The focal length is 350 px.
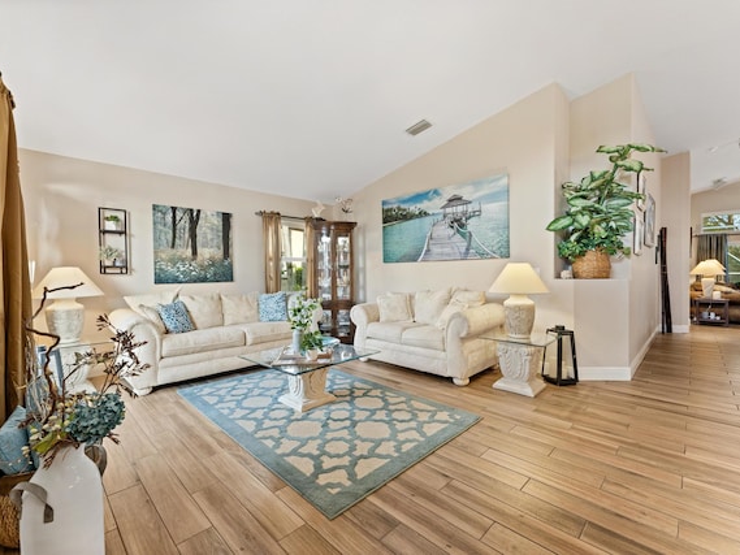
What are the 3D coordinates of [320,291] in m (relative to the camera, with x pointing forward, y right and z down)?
(5.65, -0.81, 0.23)

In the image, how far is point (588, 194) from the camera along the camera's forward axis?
149 inches

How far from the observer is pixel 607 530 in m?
1.60

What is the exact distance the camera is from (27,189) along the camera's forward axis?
350 centimetres

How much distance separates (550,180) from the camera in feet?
12.7

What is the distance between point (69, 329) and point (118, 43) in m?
2.60

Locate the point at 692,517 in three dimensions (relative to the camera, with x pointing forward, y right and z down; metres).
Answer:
(1.68, 1.52, 1.14)

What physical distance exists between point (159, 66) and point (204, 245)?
243 cm

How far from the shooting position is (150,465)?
2130 mm

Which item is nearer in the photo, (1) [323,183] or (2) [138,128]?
(2) [138,128]

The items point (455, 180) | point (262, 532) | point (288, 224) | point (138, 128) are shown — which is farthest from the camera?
point (288, 224)

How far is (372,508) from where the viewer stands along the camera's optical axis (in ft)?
5.73

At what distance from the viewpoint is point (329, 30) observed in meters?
2.75

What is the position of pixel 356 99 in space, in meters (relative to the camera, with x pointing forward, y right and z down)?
(3.63, -0.14, -1.86)

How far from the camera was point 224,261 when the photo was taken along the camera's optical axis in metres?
4.96

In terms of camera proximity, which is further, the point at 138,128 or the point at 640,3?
the point at 138,128

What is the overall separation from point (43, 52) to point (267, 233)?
10.2ft

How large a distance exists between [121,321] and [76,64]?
2.24m

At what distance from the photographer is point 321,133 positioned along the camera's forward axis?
414 centimetres

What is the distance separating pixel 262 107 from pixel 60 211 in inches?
97.1

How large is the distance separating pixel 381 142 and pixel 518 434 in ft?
12.1

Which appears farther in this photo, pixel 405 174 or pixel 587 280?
pixel 405 174

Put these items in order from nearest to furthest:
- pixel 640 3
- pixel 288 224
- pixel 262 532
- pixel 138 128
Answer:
pixel 262 532 < pixel 640 3 < pixel 138 128 < pixel 288 224
